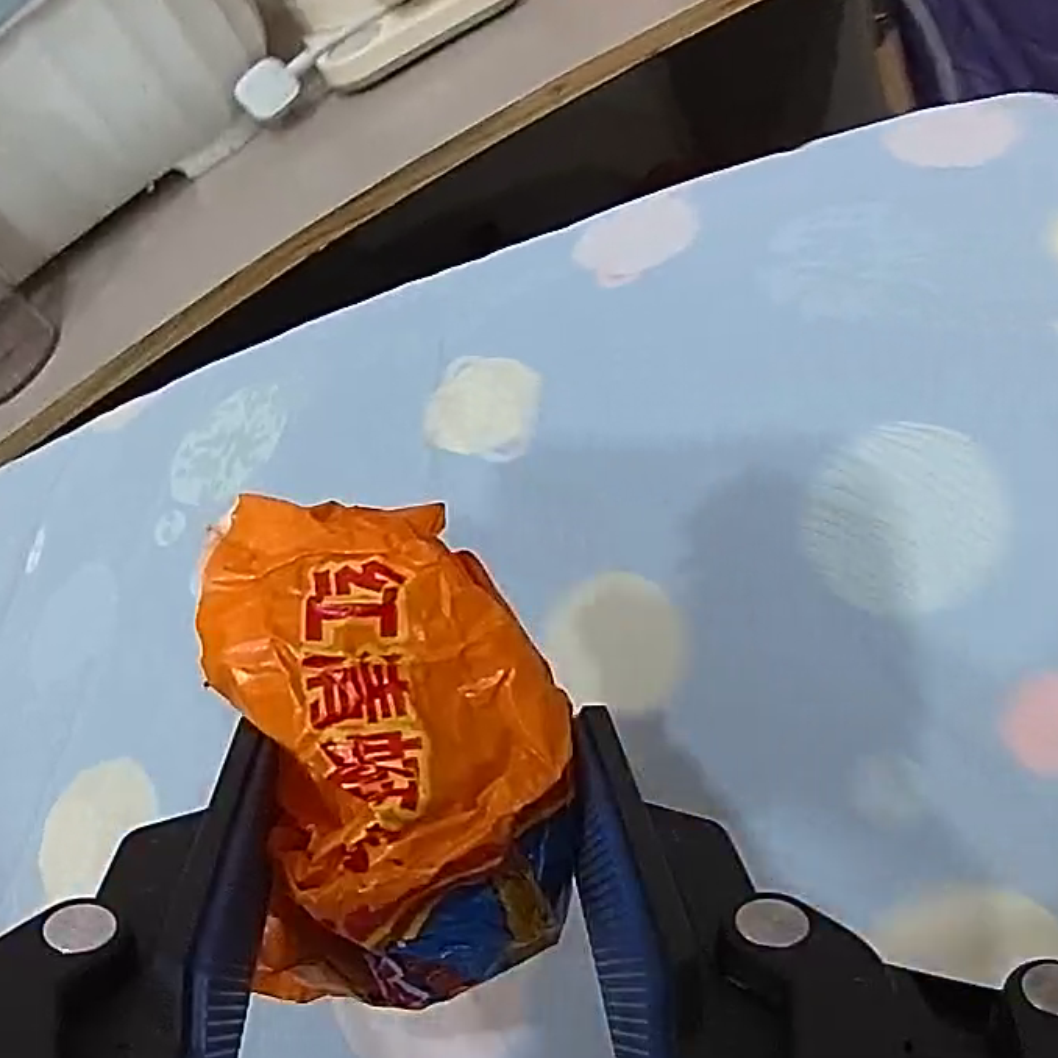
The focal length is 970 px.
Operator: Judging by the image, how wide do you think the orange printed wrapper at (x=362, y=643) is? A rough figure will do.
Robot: 0.03 meters
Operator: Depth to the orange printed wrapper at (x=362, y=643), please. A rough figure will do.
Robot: 0.11 meters
